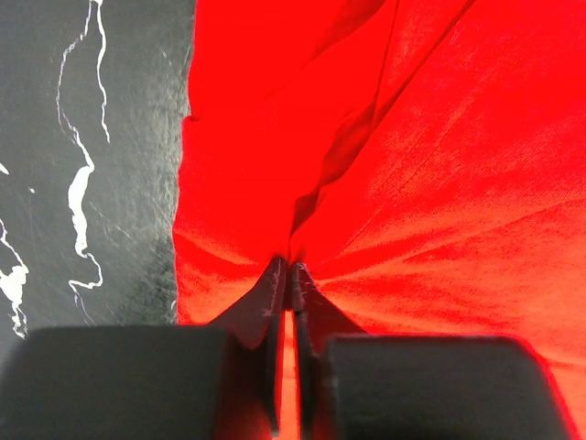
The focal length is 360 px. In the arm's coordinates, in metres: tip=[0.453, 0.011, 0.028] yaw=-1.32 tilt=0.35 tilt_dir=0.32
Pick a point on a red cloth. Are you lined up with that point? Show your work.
Red cloth: at (391, 144)
Going straight down, the gripper lands at: (289, 269)
Error right in the image ≈ 0.035 m
Error up in the image ≈ 0.053 m
Image right, in the arm's axes = (cos(yaw), sin(yaw)) = (cos(-1.32), sin(-1.32)) = (0.248, -0.969)
Image up, in the arm's axes = (-sin(yaw), cos(yaw)) = (0.969, 0.248)
Move = error right · image right + error up · image up = 0.035 · (0.248, -0.969) + 0.053 · (0.969, 0.248) = (0.060, -0.021) m
New position = tip + move = (0.453, 0.011) + (0.060, -0.021) = (0.513, -0.010) m
Distance to move = √(0.060² + (-0.021)²) = 0.064 m
Lined up (within 0.02 m)? 0.064 ≥ 0.02, so no
